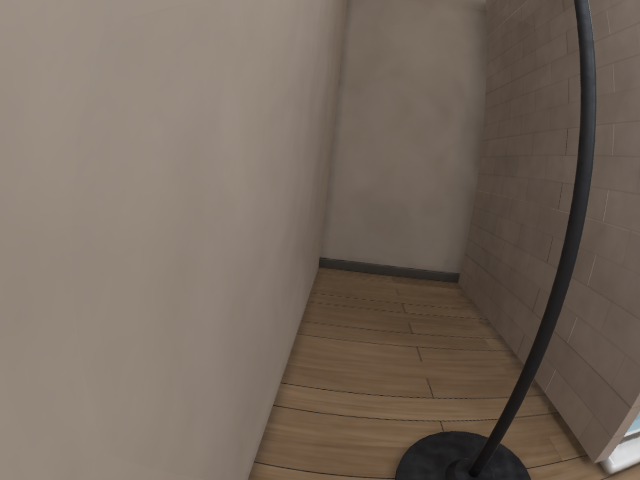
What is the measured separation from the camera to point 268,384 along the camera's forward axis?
2.857 ft

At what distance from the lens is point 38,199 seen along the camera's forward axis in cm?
12.2

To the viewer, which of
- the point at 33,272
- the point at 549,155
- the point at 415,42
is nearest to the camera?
the point at 33,272

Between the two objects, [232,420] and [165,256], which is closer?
[165,256]

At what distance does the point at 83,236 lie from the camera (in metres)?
0.16

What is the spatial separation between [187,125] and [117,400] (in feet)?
0.84

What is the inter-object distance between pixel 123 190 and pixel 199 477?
0.42 meters

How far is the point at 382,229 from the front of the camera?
96.85 inches

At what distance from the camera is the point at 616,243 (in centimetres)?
73.1

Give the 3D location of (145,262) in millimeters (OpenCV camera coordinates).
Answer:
(-147, 19, 240)

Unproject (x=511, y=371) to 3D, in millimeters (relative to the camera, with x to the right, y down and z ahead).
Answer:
(907, 623, 1225)

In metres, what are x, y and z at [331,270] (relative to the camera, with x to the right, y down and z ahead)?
(0.089, 0.237, 2.461)

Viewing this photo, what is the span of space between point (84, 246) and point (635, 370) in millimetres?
1207

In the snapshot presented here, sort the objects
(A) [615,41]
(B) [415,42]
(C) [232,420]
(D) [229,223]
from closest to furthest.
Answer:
(D) [229,223] < (C) [232,420] < (A) [615,41] < (B) [415,42]

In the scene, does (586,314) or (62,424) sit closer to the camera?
(62,424)

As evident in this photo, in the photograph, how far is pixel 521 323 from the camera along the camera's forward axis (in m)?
1.29

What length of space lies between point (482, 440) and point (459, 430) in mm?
106

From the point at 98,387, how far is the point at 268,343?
663 mm

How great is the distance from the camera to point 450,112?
86.49 inches

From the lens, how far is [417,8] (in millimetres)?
2014

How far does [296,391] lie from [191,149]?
101.2cm

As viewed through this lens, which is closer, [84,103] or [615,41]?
[84,103]

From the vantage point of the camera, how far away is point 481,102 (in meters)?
2.15
